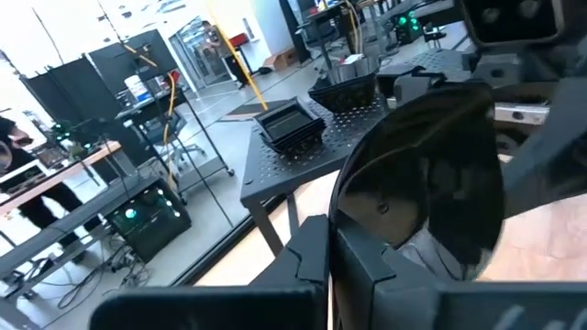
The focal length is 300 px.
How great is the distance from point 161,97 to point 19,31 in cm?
169.5

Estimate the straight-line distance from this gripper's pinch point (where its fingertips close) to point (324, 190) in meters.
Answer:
0.438

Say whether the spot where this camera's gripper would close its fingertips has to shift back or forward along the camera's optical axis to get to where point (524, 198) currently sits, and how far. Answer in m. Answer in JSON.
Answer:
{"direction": "forward", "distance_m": 0.025}

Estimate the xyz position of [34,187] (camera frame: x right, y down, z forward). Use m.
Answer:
(-1.845, 0.139, 2.071)

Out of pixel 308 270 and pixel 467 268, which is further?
pixel 467 268

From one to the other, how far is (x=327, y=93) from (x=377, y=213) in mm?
269

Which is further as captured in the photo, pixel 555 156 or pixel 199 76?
pixel 199 76

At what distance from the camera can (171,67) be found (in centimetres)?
251.3

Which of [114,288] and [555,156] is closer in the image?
[555,156]

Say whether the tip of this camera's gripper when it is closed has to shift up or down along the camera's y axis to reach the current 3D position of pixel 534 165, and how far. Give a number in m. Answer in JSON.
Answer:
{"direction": "up", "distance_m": 0.020}

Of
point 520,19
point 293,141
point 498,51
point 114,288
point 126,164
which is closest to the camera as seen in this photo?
point 520,19

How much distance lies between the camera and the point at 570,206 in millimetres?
324

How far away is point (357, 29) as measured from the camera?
4356 mm

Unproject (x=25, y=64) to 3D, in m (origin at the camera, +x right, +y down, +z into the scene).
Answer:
(-2.579, -0.983, 2.800)

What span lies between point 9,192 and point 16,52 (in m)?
1.524

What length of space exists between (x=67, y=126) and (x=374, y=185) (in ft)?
9.912

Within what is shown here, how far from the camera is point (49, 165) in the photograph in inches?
88.57

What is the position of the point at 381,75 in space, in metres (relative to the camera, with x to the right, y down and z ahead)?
(0.069, -0.075, 0.241)

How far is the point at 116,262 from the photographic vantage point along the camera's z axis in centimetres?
238.8

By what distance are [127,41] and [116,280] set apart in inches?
72.39

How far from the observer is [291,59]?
537.1 cm

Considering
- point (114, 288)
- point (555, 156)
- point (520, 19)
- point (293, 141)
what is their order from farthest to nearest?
point (114, 288)
point (293, 141)
point (520, 19)
point (555, 156)

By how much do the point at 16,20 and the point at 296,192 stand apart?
375.9 cm

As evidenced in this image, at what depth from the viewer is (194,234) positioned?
233.2cm

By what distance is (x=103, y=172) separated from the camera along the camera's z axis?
2.412 m

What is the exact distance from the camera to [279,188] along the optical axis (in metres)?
0.292

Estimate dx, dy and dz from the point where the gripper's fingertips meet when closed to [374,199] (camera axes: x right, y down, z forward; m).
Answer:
(0.021, -0.006, 0.010)
